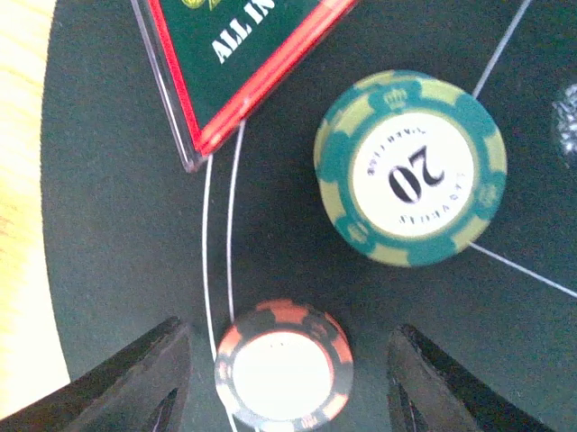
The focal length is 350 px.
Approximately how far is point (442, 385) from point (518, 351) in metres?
0.06

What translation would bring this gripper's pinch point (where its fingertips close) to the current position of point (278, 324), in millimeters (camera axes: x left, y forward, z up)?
(4, 1, 4)

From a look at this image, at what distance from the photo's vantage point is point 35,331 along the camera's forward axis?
107 millimetres

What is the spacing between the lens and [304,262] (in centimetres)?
10.0

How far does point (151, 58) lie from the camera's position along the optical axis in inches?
3.41

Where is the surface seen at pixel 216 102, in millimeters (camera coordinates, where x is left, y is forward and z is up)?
(18, 88, 28)

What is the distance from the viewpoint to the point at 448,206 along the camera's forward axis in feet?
0.25

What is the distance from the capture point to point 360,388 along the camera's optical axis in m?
0.11

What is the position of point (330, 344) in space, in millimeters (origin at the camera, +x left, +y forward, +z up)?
(-11, 98, -36)

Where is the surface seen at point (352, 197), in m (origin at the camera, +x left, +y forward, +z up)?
(-0.014, 0.076, 0.004)

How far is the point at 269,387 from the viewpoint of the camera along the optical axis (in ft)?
0.33

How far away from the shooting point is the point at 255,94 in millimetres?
87

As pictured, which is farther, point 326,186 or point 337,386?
point 337,386

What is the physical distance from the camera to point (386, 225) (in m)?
0.08

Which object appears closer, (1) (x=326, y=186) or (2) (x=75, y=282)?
(1) (x=326, y=186)

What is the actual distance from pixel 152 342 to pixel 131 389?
0.67 inches

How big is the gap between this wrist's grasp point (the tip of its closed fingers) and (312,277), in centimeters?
1.8

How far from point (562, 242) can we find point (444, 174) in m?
0.05

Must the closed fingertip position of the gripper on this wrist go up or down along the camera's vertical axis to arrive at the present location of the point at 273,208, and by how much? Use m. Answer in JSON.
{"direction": "up", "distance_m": 0.036}

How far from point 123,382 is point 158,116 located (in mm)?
64

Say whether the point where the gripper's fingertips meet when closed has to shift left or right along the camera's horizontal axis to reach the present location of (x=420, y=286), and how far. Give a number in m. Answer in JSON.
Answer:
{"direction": "right", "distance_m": 0.037}

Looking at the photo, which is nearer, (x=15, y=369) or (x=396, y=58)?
(x=396, y=58)

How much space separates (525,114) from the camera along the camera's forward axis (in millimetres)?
92

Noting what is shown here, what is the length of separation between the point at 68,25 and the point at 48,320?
8.4 cm

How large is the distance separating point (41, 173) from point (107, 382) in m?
0.06
